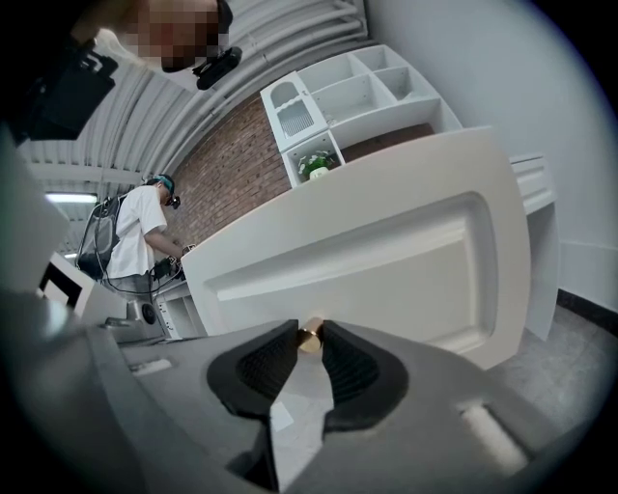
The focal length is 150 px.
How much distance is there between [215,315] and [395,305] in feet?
0.600

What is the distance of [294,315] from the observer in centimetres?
11.4

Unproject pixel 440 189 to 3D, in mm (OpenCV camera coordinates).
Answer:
(86, -38, 73)

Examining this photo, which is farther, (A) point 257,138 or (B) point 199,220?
(B) point 199,220

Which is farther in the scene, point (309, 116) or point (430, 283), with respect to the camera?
point (309, 116)

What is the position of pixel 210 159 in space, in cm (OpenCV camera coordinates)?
(-114.2, -100.9, 134.6)

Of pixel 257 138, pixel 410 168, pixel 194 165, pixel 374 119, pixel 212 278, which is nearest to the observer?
pixel 410 168

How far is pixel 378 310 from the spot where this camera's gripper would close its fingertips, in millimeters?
58

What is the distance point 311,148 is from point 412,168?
0.839 metres

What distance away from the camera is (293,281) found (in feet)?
0.380

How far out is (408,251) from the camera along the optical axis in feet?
0.301

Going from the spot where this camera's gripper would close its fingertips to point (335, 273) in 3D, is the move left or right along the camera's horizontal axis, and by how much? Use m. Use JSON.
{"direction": "right", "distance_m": 0.026}

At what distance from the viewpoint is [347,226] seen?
3.87 inches

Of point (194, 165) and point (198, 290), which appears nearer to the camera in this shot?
point (198, 290)

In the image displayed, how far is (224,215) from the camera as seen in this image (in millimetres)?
1322

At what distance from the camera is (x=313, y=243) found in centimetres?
10.6

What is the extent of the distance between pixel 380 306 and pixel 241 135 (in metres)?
1.768

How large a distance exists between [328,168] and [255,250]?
0.786m

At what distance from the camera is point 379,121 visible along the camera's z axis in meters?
0.633

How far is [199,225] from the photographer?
1.476 m

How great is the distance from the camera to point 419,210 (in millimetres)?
83

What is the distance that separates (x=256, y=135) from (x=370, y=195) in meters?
1.558

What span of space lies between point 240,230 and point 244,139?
1601 millimetres

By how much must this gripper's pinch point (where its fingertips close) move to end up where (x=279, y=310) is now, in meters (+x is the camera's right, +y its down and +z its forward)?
(-0.019, 0.001, 0.011)

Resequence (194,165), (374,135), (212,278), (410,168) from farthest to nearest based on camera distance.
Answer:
(194,165) → (374,135) → (212,278) → (410,168)

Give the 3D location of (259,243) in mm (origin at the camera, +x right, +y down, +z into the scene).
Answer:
(-42, -3, 117)

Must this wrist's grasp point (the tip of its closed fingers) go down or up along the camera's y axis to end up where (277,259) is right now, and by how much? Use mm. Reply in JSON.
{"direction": "up", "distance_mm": 43}
